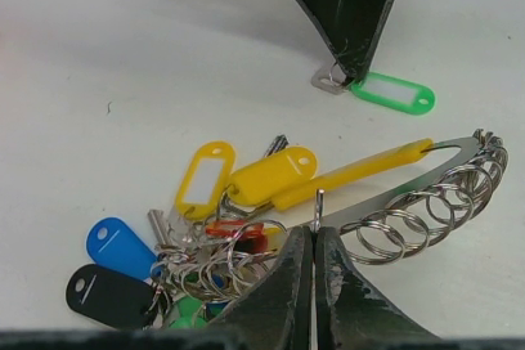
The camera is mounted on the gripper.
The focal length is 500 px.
If a detector's box slid from the yellow tag at [287, 167] onto the black tag at [113, 299] by mistake, did it slide left or right?
a) right
b) left
Answer: b
To crop the yellow tag at [287, 167] out of the photo while keeping the black tag at [113, 299], which edge should you trim from: top or bottom?
a) bottom
b) top
Answer: b
To slide the yellow tag at [287, 167] toward the black tag at [113, 299], which way should I push it, right or left, from the camera's view?
a) left
b) right
Answer: a
